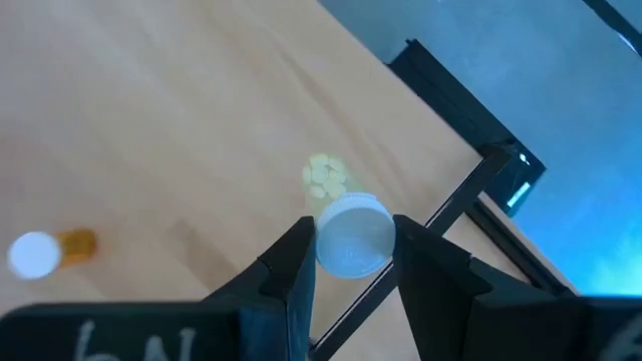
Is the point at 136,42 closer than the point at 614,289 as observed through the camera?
Yes

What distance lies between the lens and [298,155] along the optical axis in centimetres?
25.2

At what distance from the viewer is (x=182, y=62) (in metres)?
0.25

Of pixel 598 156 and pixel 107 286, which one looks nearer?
pixel 107 286

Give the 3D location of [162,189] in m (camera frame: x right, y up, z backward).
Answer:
(-0.120, -0.007, -0.248)

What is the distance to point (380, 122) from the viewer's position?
0.25 metres

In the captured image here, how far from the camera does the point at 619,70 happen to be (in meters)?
1.25

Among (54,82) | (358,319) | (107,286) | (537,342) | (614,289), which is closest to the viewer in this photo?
(537,342)

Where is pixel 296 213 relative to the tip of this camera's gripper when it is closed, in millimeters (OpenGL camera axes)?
(-28, -7, -141)

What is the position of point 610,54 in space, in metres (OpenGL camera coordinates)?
(1.127, 0.484, -1.247)

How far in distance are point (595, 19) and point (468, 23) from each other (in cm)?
49.4

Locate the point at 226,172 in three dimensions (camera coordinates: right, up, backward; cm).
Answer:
(-7.1, 0.6, -25.0)

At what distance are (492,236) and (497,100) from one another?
3.365 ft

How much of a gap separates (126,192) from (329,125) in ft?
0.92

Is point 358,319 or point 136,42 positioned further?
point 136,42

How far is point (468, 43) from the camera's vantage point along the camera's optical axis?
1.24m

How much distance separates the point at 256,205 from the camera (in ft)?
0.82

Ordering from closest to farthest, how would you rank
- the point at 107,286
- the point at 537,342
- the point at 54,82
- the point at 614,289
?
the point at 537,342
the point at 54,82
the point at 107,286
the point at 614,289

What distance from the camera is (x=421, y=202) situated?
0.25 meters

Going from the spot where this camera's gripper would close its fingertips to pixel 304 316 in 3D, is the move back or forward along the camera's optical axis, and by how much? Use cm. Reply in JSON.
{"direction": "back", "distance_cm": 2.8}

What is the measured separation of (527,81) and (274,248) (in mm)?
1464

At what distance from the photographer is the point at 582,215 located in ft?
3.98

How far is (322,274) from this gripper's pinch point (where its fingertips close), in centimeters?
14.9

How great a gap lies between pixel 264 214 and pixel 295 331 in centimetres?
18.3

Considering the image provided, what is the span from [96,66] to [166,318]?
28.5 centimetres

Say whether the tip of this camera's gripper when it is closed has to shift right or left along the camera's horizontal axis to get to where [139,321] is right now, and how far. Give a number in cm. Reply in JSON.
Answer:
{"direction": "left", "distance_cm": 3.0}

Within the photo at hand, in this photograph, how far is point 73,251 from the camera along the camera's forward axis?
35.3 cm
